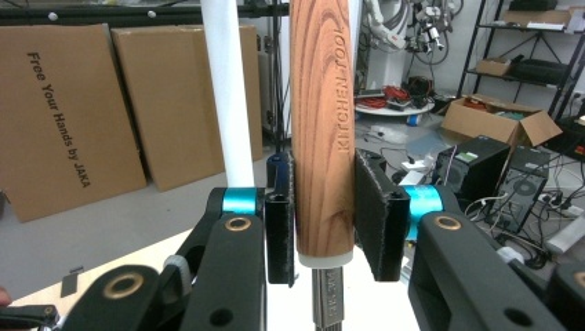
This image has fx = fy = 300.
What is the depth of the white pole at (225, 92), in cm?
19.7
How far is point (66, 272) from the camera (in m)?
1.256
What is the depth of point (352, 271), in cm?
49.5
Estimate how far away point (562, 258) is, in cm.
132.2
